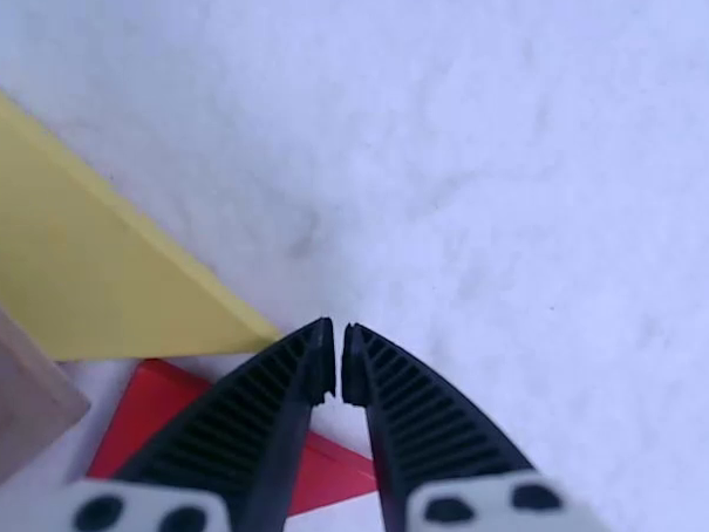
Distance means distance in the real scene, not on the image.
Kindly provide the distance between pixel (281, 165) and pixel (283, 219). Answer: 1.3 cm
Camera-to-pixel (103, 211) range? Answer: 12.6 cm
How far away from the viewer does pixel (399, 138) sit? Answer: 12.9 cm
Please report the distance between the lens and pixel (93, 36). Answer: 12.6 cm
